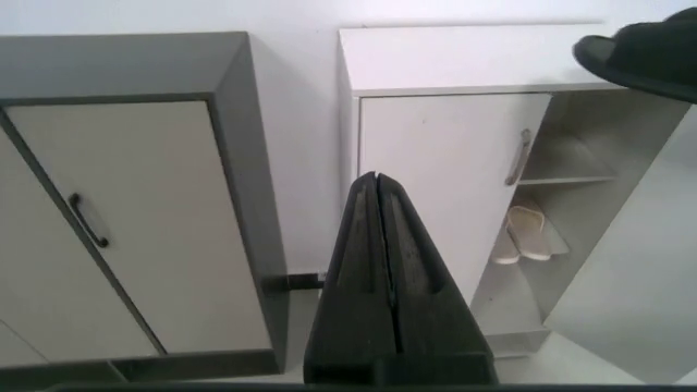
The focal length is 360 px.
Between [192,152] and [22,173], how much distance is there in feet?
0.78

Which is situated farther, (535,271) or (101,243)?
(535,271)

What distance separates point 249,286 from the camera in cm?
67.9

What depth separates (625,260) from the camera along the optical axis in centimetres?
68.6

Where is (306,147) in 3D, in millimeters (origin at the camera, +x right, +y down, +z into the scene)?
(-89, -122, 818)

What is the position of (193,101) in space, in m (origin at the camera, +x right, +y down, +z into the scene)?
(-0.183, -0.120, 0.435)

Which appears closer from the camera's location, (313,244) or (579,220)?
(579,220)

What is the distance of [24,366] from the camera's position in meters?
0.85

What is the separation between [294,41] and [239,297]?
0.49 meters

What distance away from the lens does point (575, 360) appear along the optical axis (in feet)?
3.26

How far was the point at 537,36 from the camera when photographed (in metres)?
0.63

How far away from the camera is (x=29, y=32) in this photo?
2.069 feet

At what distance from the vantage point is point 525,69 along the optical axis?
0.49m

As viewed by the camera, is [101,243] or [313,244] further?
[313,244]

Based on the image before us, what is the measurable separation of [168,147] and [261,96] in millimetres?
302

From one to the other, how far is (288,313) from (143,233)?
57.0 cm

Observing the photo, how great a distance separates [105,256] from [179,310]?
18.5cm

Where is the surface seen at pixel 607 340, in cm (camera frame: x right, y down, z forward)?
(58.3, 30.9, 80.7)

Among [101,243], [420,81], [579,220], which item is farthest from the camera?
[579,220]

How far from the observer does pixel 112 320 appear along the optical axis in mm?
732

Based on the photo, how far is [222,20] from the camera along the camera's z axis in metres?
0.64

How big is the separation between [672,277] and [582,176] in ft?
0.77

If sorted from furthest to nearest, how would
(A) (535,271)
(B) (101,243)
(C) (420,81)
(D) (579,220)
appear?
(A) (535,271)
(D) (579,220)
(B) (101,243)
(C) (420,81)
